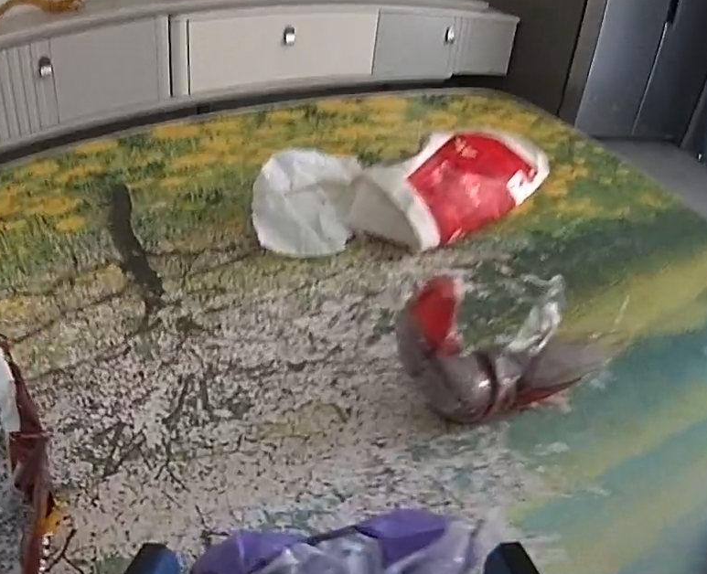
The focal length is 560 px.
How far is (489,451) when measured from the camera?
18.2 cm

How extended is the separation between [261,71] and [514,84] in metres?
0.966

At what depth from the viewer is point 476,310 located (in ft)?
0.799

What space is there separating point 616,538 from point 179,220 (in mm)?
245

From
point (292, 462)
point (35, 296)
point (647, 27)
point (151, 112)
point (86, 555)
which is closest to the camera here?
point (86, 555)

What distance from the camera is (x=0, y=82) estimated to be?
3.471 ft

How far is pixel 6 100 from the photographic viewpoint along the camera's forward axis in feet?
3.583

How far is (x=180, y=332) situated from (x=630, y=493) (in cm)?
18.0

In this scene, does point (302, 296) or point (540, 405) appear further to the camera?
point (302, 296)

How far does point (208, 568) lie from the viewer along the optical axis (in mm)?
118

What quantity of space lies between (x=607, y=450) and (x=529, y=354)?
48 millimetres

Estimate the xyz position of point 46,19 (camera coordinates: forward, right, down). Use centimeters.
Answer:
(109.6, -70.8, -68.4)

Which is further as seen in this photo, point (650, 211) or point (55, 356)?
point (650, 211)

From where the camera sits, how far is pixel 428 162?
0.263 m

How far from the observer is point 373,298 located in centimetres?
24.2

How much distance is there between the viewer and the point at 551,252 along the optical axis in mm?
293

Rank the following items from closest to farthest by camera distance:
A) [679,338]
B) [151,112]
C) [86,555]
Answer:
[86,555], [679,338], [151,112]

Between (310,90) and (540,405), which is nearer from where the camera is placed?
(540,405)

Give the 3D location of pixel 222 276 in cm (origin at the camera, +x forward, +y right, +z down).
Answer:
(24.4, -5.7, -0.6)

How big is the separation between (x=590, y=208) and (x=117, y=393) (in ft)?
0.985

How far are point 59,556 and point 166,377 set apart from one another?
7.6 cm

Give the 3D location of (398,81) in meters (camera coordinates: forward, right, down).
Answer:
(1.858, 0.156, -0.718)

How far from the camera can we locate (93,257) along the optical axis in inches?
9.84
